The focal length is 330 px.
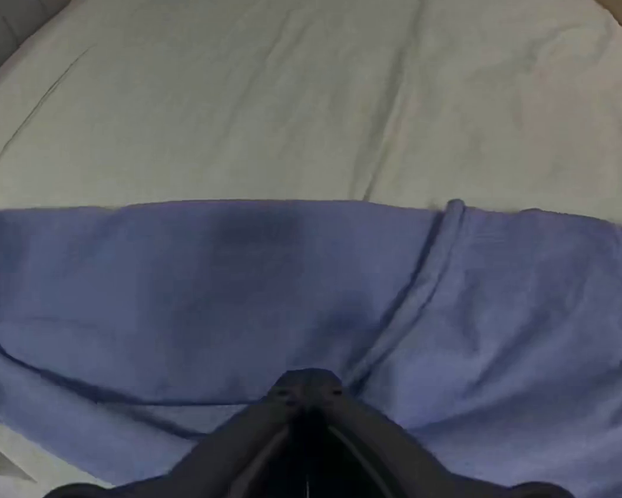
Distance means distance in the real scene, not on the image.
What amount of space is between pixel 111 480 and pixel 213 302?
129 mm

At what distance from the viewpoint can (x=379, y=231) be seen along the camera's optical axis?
0.188 metres

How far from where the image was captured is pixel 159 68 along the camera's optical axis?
1.039 feet

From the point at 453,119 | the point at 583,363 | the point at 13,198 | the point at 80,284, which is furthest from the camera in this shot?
the point at 13,198

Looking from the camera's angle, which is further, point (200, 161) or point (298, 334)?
point (200, 161)

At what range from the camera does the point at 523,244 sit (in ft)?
0.554

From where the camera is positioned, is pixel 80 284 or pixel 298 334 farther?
pixel 80 284

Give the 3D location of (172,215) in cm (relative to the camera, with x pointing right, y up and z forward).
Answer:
(-9.3, 2.2, 21.4)

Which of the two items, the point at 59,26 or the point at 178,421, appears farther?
the point at 59,26

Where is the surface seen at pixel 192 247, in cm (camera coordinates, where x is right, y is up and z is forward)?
(-7.3, 0.0, 19.9)

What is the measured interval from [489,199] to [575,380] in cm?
12.3

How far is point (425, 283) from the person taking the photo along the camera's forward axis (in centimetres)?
16.6

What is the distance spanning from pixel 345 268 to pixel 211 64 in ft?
0.865

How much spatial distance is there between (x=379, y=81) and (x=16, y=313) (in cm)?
35.5

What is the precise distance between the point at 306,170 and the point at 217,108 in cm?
11.3

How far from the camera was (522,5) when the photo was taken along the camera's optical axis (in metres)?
0.321

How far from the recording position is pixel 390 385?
14.6cm

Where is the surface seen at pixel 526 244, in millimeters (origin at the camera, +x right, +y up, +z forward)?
(125, 1, 168)

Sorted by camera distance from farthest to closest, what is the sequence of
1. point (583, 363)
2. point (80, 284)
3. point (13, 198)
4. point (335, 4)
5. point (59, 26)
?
point (59, 26)
point (335, 4)
point (13, 198)
point (80, 284)
point (583, 363)

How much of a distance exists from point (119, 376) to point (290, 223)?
13.9 centimetres

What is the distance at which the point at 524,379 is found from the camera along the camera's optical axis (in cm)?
14.0

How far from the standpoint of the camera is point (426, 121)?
23.0 centimetres

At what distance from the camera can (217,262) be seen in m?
0.192
